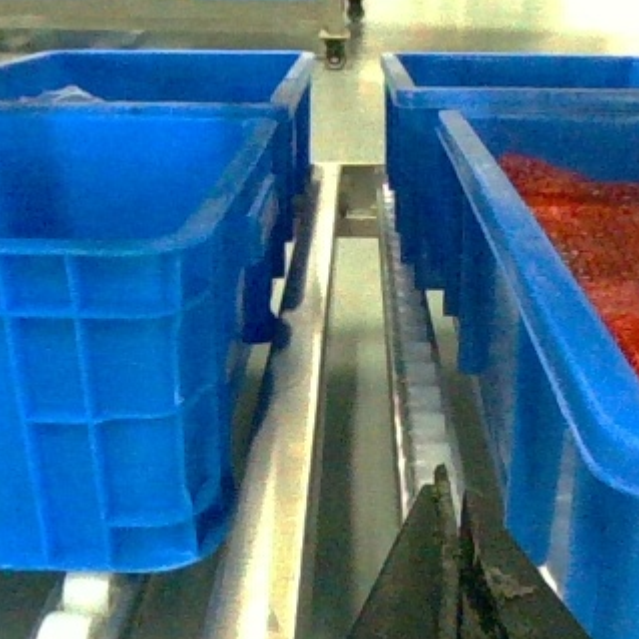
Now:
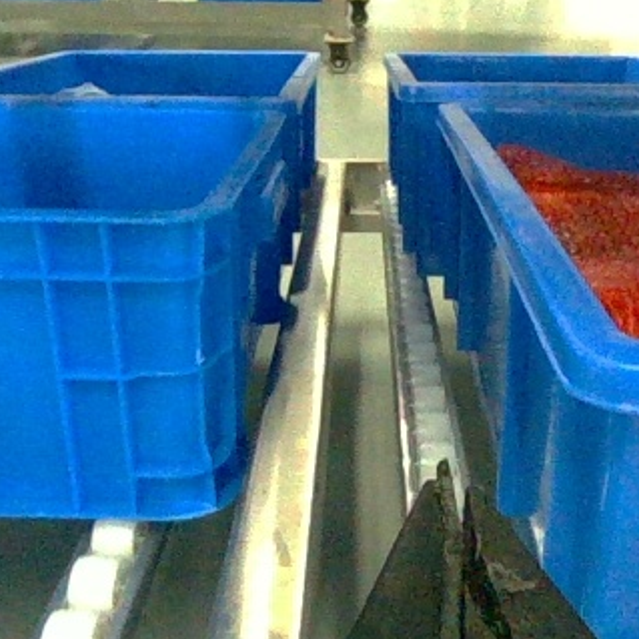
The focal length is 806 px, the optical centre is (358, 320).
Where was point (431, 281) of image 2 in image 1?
[430, 295]
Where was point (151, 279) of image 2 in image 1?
[123, 316]
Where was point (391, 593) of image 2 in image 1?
on the gripper
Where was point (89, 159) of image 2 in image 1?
[69, 168]
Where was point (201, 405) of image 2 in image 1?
[180, 448]
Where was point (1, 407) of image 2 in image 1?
out of view
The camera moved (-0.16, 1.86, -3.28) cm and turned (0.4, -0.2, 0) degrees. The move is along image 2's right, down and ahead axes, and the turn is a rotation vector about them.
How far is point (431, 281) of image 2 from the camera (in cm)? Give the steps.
Match in image 1: (430, 295)
Lens distortion: small
Corrected for the turn = (430, 295) rotated by (-0.4, 0.2, 0) degrees = (433, 301)
Disparity in y = 301 - 281 = 20 px
Pixels from centre = 301 - 320 = -19 px
Depth = (focal length * move down - pixels from centre * move ahead) / disparity = (806 * 1.86 - (-19) * (-3.28)) / 20 = (1499.16 - 62.32) / 20 = 1436.84 / 20 = 71.8 cm
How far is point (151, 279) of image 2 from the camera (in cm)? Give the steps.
Match in image 1: (123, 316)
Lens distortion: small
Corrected for the turn = (123, 316) rotated by (-0.4, 0.2, 0) degrees = (126, 322)
Disparity in y = 322 - 279 = 43 px
Pixels from centre = 322 - 320 = 2 px
Depth = (focal length * move down - pixels from centre * move ahead) / disparity = (806 * 1.86 - 2 * (-3.28)) / 43 = (1499.16 - (-6.56)) / 43 = 1505.72 / 43 = 35.0 cm
